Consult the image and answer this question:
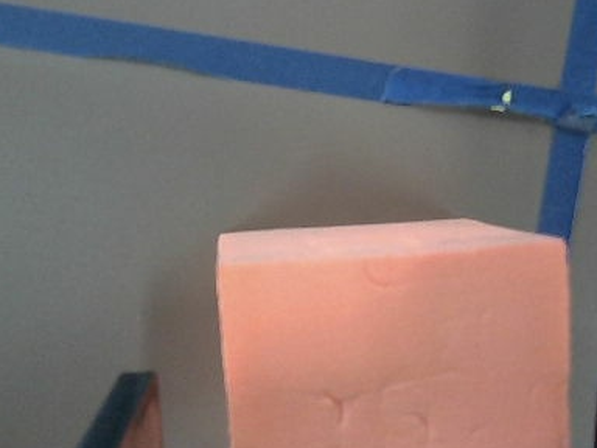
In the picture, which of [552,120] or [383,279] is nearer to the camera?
[383,279]

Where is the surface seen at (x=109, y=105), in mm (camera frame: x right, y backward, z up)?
(-45, -176, 29)

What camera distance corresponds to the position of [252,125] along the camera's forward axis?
17.9 cm

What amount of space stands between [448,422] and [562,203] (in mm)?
86

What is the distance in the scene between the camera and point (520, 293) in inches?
4.79

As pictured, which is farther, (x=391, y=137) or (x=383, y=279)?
(x=391, y=137)

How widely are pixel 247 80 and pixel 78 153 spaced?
0.146 feet

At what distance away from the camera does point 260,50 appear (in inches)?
7.01

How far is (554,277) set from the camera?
0.12 metres

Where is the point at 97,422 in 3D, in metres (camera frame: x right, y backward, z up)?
(-0.034, -0.126, -0.034)

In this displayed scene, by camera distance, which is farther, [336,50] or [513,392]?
[336,50]

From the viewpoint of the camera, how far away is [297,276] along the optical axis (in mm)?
119

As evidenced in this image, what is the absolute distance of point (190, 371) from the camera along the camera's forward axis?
183 mm

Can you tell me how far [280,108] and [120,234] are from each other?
0.05m

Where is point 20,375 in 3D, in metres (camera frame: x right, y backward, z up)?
(-0.067, -0.179, -0.037)

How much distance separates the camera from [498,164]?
18.5 cm

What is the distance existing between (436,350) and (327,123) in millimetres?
77

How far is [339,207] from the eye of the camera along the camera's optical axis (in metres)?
0.18

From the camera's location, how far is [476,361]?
122mm
